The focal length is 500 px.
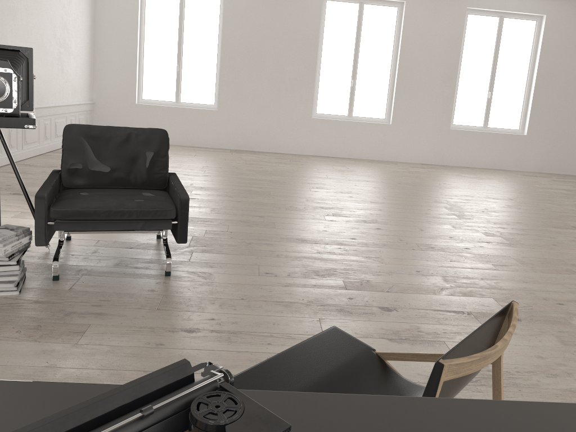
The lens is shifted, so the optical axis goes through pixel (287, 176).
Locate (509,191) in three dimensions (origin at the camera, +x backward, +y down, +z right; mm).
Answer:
(-8391, 258, 3735)

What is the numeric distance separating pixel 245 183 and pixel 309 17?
495 centimetres

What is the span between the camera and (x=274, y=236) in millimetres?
4683

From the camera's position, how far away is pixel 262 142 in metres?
10.9

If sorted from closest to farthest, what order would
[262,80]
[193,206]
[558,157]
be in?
[193,206], [262,80], [558,157]

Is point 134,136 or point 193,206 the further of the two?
point 193,206

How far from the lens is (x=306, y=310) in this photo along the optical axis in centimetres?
316

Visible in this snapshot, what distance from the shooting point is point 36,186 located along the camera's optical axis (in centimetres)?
589

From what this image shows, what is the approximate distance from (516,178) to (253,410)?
34.9ft

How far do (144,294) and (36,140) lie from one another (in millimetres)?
5817

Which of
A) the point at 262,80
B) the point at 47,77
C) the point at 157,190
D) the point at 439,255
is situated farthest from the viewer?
the point at 262,80

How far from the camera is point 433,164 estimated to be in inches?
442

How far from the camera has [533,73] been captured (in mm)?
11160

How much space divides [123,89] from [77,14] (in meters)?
1.77

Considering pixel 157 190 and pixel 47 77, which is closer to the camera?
pixel 157 190

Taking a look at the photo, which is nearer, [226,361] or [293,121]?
[226,361]

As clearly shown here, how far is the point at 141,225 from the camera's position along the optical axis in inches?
132

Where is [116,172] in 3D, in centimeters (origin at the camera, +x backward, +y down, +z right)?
(-392, -3, -135)

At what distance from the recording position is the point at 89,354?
245cm

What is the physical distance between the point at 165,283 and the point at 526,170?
33.6 feet

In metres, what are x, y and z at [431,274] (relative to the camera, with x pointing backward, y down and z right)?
(-4.00, 0.79, 1.16)

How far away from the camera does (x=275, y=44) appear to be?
10601mm

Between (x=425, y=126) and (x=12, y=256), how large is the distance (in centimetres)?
952
